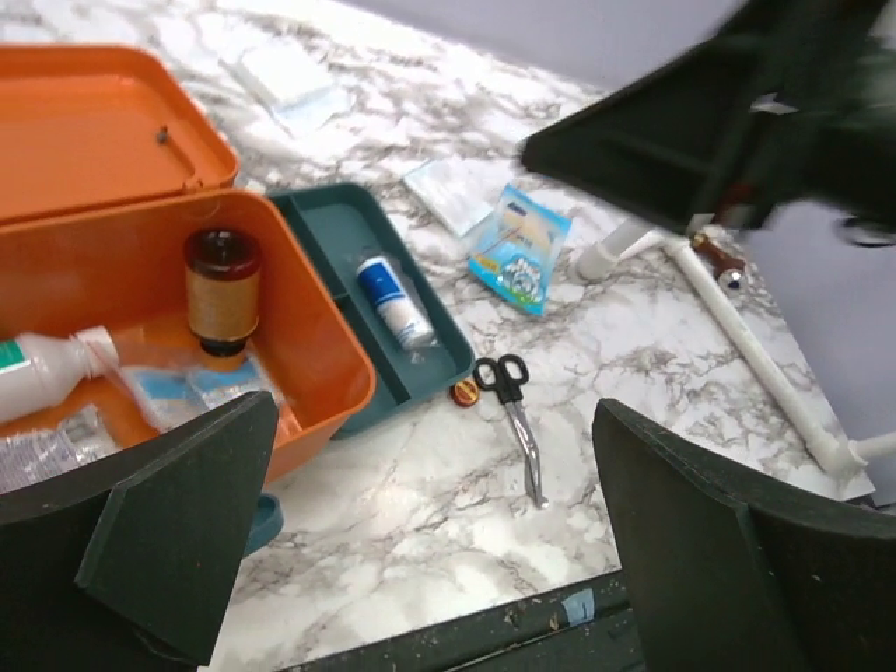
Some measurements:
Relative to my gripper, is the brown bottle located at <221, 258> on the left or the right?
a. right
b. left
b
I need to know whether the small cap located at <98, 339> is less than 370 millimetres from the hand's fingertips.
a. No
b. Yes
b
fingertips to the brown bottle located at <221, 258>, forward component along the gripper's axis only?
a. 355 millimetres
b. 243 millimetres
c. 518 millimetres
d. 166 millimetres
d
